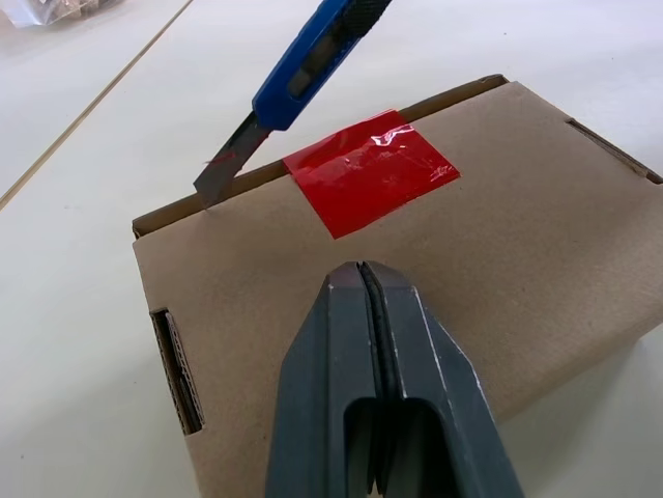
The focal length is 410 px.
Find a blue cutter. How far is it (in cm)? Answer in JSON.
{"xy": [312, 57], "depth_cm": 10.5}
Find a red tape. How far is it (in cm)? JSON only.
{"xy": [370, 170], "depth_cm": 12.7}
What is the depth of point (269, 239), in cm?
12.1
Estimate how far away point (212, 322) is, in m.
0.105
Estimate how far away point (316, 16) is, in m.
0.100
